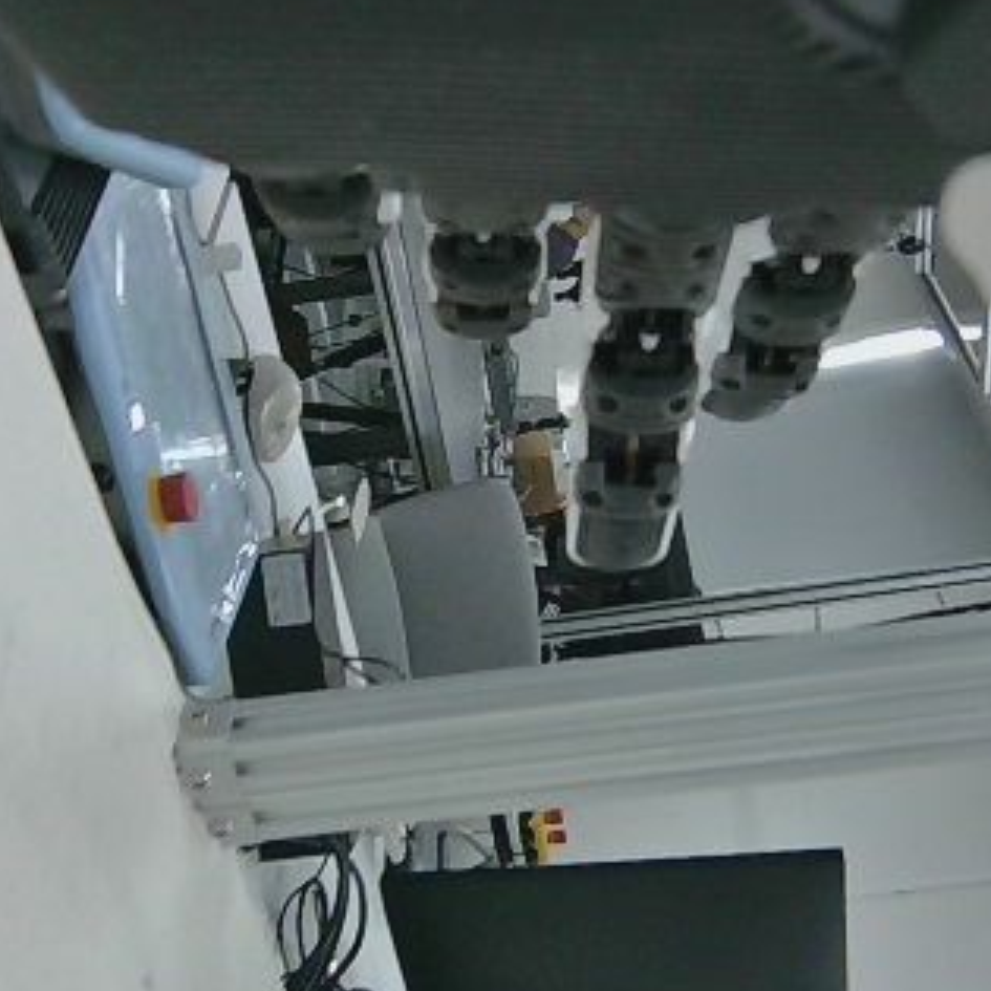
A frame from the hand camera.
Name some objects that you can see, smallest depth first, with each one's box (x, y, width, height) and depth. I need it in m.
red emergency stop button: [148, 472, 53, 60], 0.799 m
light blue plastic tray: [69, 176, 189, 510], 0.842 m

